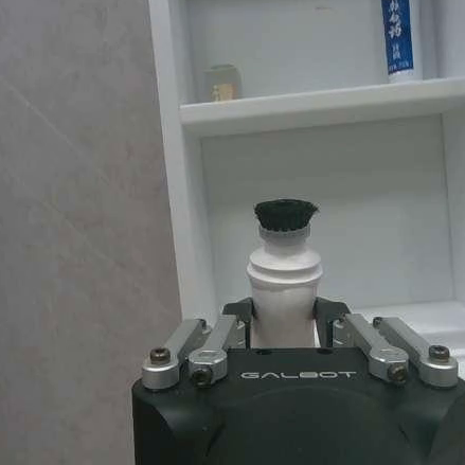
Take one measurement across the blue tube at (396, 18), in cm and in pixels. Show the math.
Real span ≈ 2.6 cm
Edges: (384, 19), (410, 17)
Span in the image = √((410 - 384)² + (19 - 17)²) = 26 px
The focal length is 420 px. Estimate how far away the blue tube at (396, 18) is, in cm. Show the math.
Distance = focal length · real span / span in the image = 420 · 2.6 / 26 = 42.0 cm
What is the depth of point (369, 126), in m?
0.451
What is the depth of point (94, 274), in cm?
47.9
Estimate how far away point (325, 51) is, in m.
0.444
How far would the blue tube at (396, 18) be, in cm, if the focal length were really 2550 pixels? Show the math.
Distance = focal length · real span / span in the image = 2550 · 2.6 / 26 = 255.0 cm
